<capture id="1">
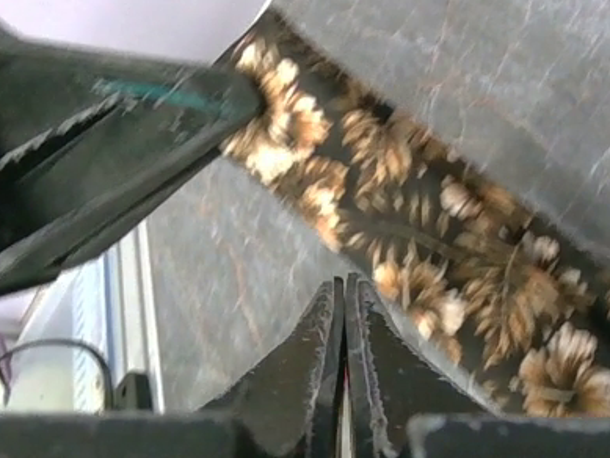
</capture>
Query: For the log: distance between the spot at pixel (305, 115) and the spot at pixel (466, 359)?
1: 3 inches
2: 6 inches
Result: 1
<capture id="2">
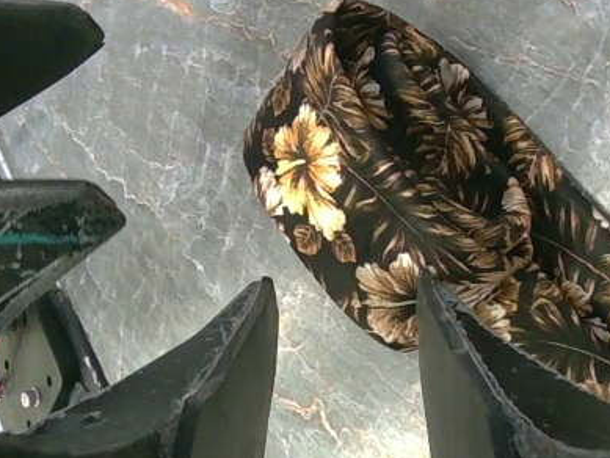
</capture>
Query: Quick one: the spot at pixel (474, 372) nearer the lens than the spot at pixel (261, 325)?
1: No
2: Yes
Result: 2
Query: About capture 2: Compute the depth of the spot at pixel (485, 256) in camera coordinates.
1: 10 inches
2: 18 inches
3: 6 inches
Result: 3
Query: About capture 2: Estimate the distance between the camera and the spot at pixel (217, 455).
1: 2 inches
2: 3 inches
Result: 2
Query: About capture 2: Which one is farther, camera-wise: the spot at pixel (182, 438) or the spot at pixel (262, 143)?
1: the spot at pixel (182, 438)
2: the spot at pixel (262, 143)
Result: 2
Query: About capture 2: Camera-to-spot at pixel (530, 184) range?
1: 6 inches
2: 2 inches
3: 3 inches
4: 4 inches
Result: 1
